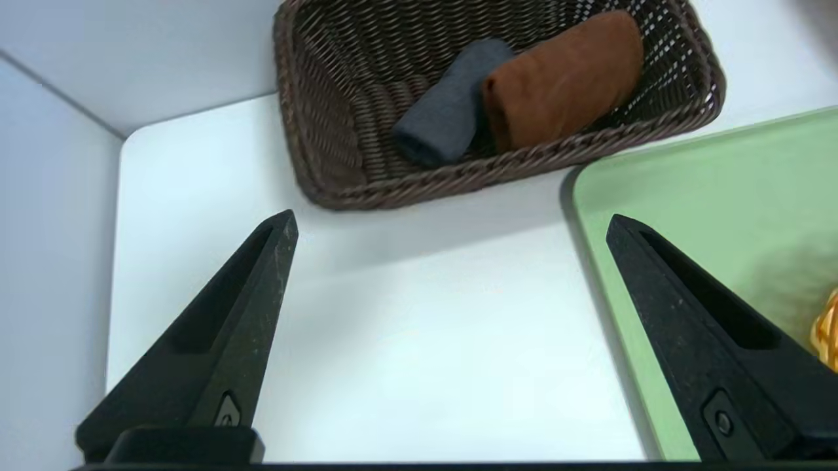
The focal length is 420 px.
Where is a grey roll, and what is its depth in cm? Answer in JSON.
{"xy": [444, 121], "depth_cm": 33.5}
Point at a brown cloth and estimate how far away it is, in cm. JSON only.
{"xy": [564, 82], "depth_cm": 30.5}
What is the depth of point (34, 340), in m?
0.322
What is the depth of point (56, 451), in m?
0.321
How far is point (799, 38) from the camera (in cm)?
39.4
